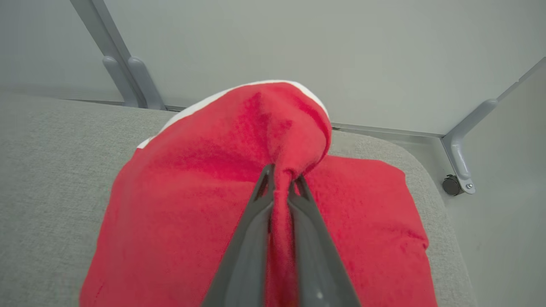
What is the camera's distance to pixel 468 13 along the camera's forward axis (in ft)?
1.243

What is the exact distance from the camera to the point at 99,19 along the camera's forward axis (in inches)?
17.28

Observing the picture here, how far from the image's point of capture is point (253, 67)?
1.693 feet

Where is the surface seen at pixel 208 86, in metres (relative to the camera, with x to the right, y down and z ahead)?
(-0.176, -0.184, 0.579)

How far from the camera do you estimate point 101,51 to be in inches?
19.89

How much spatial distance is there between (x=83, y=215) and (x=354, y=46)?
1.731 feet

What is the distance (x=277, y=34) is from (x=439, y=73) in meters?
0.397

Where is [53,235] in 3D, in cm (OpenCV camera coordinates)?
(-18.3, 6.9, 16.6)

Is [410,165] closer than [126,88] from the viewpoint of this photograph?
Yes

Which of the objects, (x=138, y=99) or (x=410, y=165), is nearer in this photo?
(x=410, y=165)

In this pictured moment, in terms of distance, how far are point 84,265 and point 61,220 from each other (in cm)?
4.9

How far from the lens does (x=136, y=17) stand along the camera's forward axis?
0.433 meters

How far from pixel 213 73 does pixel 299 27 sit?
0.794 feet

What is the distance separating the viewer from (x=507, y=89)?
0.484 m

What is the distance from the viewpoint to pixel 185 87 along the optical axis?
589mm

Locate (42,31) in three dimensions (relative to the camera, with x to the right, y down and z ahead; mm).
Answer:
(-548, -291, 463)

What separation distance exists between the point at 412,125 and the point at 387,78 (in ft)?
0.626

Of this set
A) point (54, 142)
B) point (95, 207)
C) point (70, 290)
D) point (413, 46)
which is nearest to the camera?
point (70, 290)

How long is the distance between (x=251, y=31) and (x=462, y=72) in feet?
1.629

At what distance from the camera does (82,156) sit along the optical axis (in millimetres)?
215

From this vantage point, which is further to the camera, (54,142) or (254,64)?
(254,64)

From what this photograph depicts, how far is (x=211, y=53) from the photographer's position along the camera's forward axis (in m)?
0.494

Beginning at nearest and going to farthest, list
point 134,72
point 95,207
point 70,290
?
point 70,290, point 95,207, point 134,72
